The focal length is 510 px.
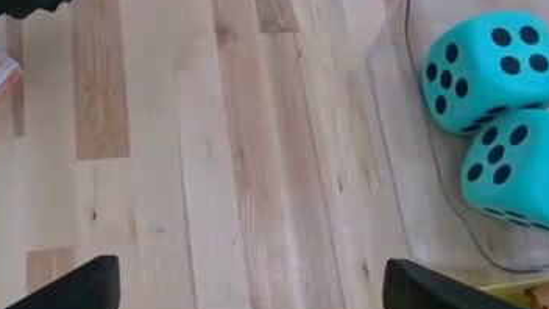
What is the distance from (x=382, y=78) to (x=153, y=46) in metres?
0.221

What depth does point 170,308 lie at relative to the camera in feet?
1.291

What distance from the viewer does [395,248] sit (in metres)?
0.453

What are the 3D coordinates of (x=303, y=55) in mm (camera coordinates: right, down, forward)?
(26, -94, 502)

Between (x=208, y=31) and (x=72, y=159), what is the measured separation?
0.178 metres

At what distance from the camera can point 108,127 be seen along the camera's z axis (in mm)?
435

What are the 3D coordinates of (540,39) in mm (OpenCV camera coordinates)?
(215, -93, 454)

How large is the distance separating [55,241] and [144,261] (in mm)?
75

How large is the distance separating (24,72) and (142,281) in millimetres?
217

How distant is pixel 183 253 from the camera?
16.18 inches

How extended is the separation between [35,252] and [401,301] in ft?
1.186

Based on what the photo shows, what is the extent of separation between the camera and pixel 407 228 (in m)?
0.463

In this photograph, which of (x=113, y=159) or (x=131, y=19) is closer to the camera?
(x=113, y=159)

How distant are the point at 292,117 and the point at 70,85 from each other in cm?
20.3

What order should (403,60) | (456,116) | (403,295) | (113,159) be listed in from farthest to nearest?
(403,60)
(456,116)
(113,159)
(403,295)

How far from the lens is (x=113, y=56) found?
0.459 m

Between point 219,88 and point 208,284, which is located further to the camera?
point 219,88

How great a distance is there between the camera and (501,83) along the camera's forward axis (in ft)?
1.415

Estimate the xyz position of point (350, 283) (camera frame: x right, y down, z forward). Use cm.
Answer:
(6.3, 10.9, 43.4)

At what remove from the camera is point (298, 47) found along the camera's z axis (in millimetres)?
504

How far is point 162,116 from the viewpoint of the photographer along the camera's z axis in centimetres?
45.0

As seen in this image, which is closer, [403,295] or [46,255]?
[403,295]

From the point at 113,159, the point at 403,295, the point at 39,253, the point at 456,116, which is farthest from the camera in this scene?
the point at 456,116
